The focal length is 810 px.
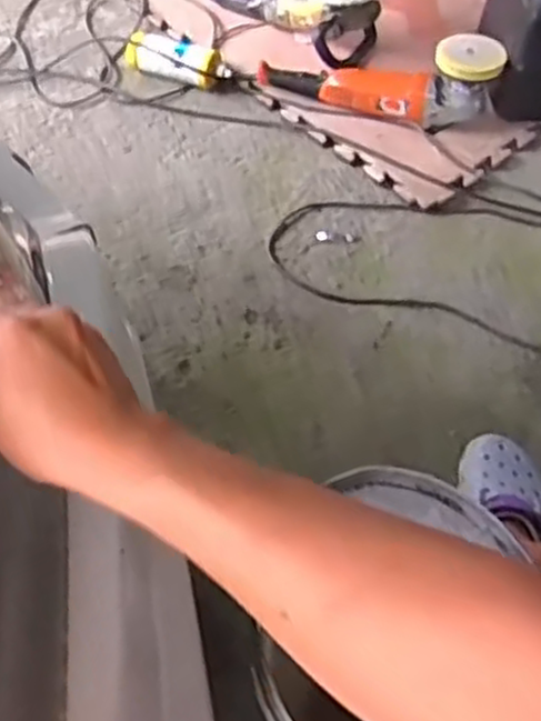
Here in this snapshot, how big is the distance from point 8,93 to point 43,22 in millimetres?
300

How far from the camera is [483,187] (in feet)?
5.366

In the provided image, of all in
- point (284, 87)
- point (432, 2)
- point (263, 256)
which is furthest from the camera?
point (432, 2)

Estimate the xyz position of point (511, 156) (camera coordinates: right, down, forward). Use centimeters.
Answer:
(47.3, -40.7, 160.4)

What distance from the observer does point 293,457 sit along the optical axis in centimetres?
133.4

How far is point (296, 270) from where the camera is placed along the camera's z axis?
58.02 inches

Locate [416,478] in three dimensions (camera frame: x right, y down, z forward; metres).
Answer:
(0.155, 0.122, 0.928)

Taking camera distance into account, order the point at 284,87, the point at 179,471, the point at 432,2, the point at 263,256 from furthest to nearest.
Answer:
the point at 432,2
the point at 284,87
the point at 263,256
the point at 179,471

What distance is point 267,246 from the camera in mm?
1509

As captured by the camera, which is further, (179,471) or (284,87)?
(284,87)

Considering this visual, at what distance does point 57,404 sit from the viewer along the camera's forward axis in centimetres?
42.7

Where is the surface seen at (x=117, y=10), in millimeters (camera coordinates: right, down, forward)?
(-380, -873, 1895)

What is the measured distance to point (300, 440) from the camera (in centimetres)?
133.9

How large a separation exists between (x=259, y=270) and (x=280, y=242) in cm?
7.4

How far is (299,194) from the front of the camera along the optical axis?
1.567 metres

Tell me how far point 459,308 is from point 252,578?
3.743 ft

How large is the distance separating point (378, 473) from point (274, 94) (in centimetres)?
102.1

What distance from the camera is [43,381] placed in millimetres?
427

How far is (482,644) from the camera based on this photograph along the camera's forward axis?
38.3 cm

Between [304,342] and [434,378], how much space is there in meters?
0.214

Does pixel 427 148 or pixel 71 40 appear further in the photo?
pixel 71 40

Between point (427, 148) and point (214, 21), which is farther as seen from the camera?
point (214, 21)

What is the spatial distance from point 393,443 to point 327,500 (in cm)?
90.7
